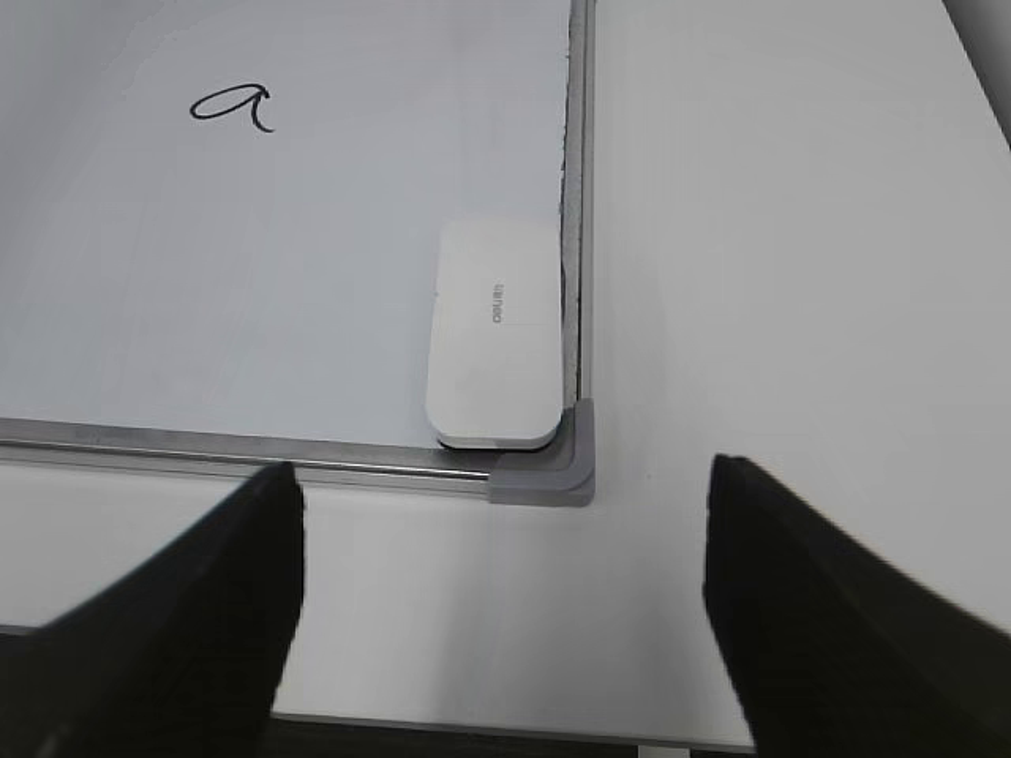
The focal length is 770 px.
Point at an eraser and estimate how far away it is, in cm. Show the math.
Position in the image: (496, 332)
Endpoints: (430, 332), (561, 335)
Span in pixels = √((561 - 430)² + (335 - 332)²) = 131 px
True span ≈ 6.1 cm
Distance from the camera = focal length × true span / span in pixels = 770 × 6.1 / 131 = 35.9 cm
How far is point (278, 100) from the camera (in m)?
0.496
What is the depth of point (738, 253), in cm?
43.2
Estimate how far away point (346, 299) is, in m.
0.404
